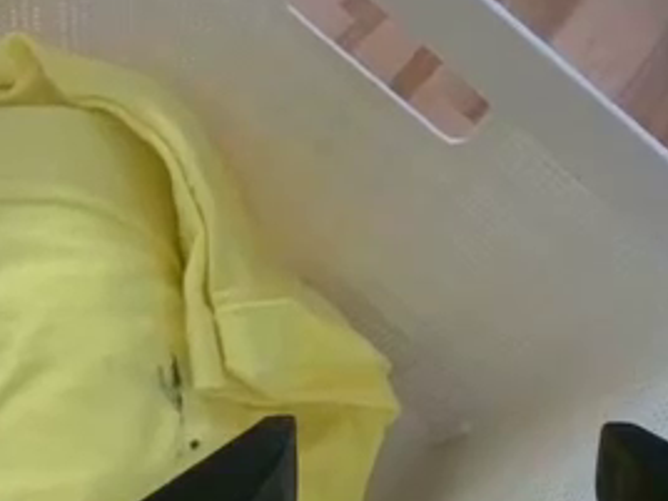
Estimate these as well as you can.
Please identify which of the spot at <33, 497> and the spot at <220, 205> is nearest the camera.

spot at <33, 497>

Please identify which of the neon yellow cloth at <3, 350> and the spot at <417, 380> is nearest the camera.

neon yellow cloth at <3, 350>

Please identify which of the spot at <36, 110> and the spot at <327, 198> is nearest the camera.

spot at <36, 110>

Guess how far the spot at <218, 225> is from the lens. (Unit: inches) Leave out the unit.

10.7

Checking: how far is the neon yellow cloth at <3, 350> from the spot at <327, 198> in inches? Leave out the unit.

5.7

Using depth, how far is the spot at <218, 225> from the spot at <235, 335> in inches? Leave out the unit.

1.5

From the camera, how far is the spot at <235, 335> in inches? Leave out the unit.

10.3

